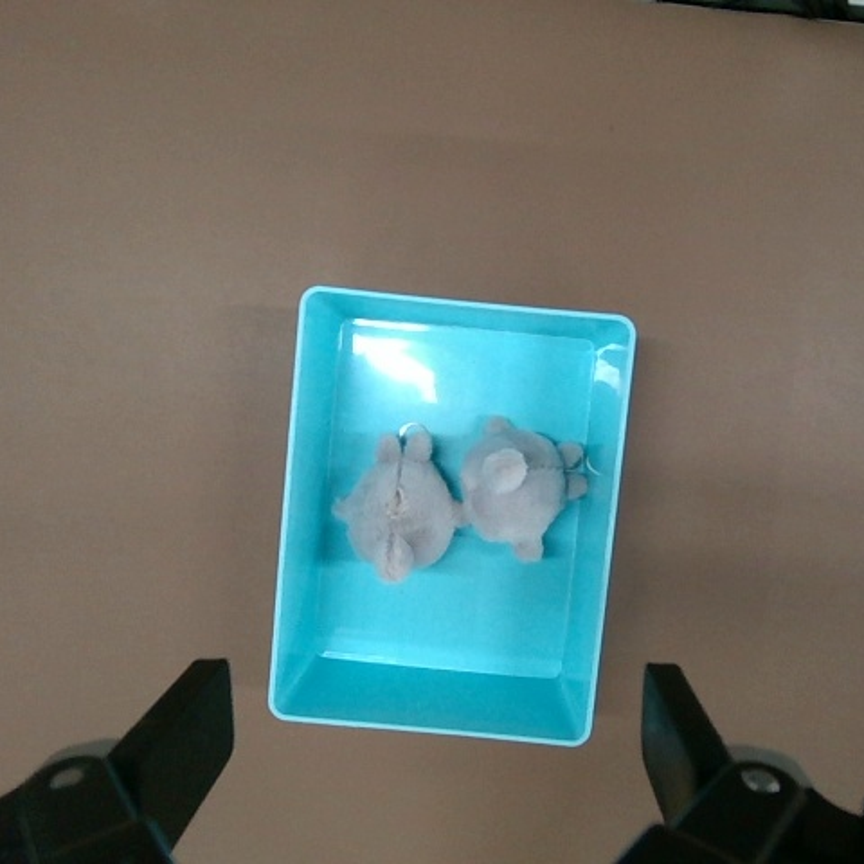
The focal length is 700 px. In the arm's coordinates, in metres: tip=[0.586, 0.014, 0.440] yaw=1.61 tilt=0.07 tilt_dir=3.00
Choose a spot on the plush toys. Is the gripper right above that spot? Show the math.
Plush toys: at (512, 490)
Where the gripper would land: (463, 506)
Offset right in the image ≈ 0.038 m
Offset up in the image ≈ 0.015 m
Image right, in the arm's axes = (cos(yaw), sin(yaw)) = (cos(1.61), sin(1.61)) = (-0.039, 0.999)
Image up, in the arm's axes = (-sin(yaw), cos(yaw)) = (-0.999, -0.039)
Move = offset right × image right + offset up × image up = 0.038 × (-0.039, 0.999) + 0.015 × (-0.999, -0.039) = (-0.016, 0.037) m
Target = tip + move = (0.586, 0.014) + (-0.016, 0.037) = (0.570, 0.051) m
Distance to move = √((-0.016)² + 0.037²) = 0.040 m
Lined up (within 0.02 m)? 0.040 ≥ 0.02, so no
